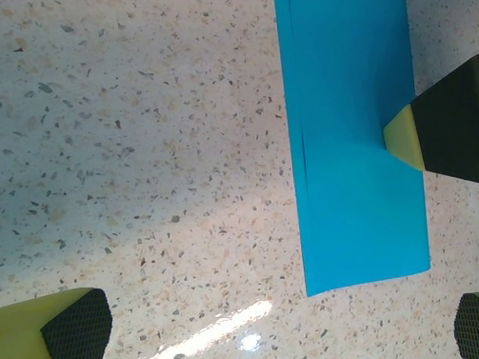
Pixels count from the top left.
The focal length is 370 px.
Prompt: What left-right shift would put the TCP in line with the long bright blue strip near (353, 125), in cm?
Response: 4.4 to the right

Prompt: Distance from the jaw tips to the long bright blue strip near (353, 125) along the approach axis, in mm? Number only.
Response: 156

